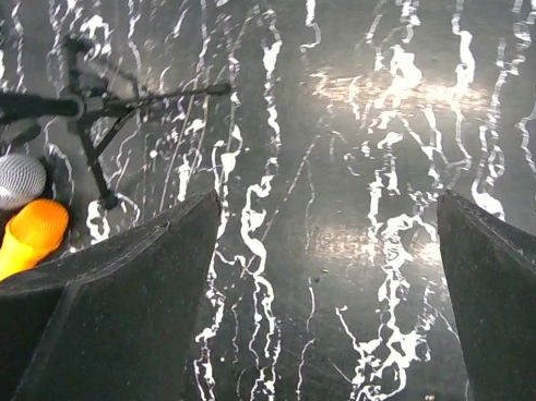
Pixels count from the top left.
Identify whether the microphone at 15,178 is left or right of the gripper in the image.
A: right B: left
-> B
Along the approach direction, how far must the gripper still advance to reach the microphone at 15,178?
A: 29.2cm B: 15.8cm C: 53.9cm
-> B
Is it a move to the right to line the TCP up with the stand at 87,101?
A: No B: Yes
-> A
The stand at 87,101: how far in front of the fingers, along the direction the hand points?
A: 36.9cm B: 16.8cm
-> B
